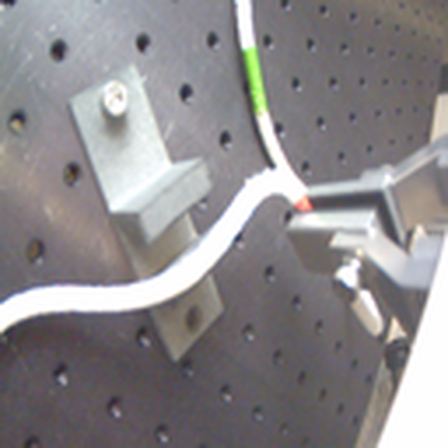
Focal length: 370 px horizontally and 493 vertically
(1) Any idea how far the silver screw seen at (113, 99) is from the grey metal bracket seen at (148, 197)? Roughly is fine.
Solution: It's about 3cm.
